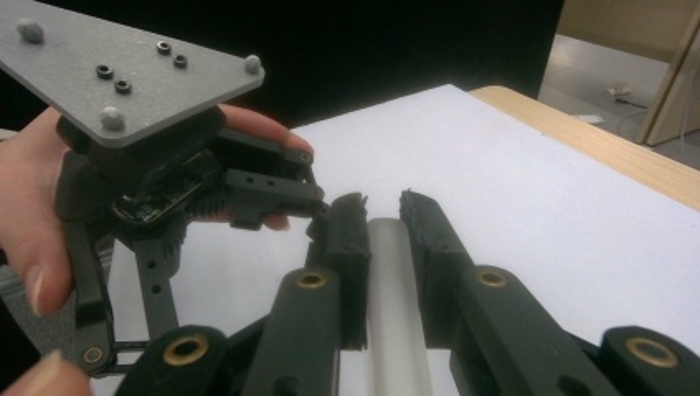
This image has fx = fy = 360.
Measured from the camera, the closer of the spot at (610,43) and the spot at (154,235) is the spot at (154,235).
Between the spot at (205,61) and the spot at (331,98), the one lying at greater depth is the spot at (331,98).
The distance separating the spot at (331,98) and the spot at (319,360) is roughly 102 centimetres.
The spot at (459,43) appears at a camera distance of 126 centimetres.
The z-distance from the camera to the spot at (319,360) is 5 centimetres.
